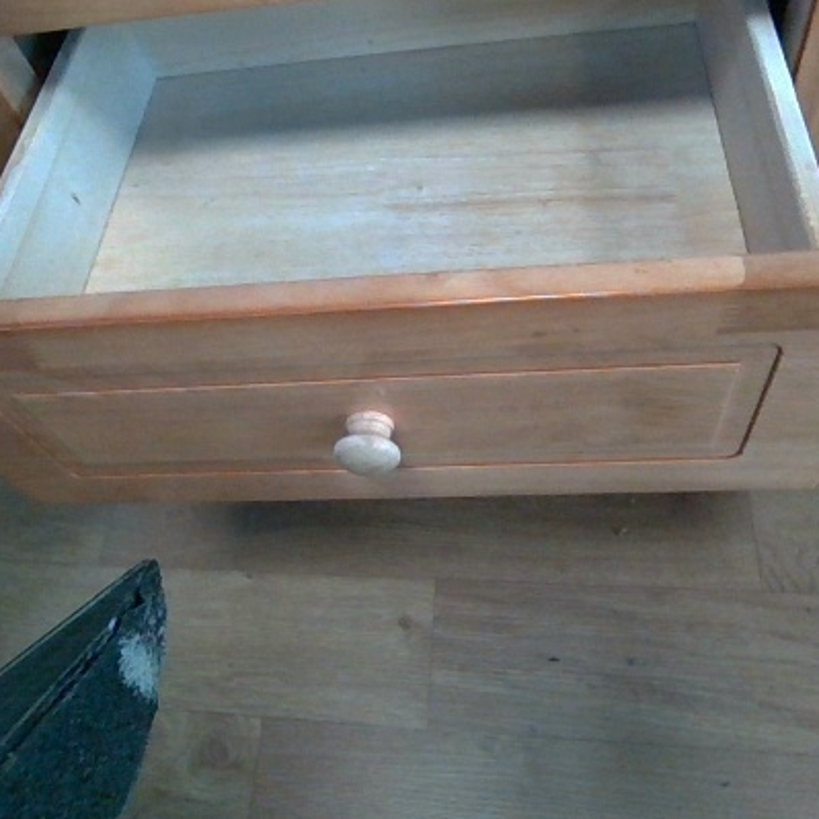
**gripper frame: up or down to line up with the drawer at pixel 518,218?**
down

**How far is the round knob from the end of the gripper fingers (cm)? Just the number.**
20.2

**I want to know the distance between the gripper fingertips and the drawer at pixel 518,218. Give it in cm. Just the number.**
32.9

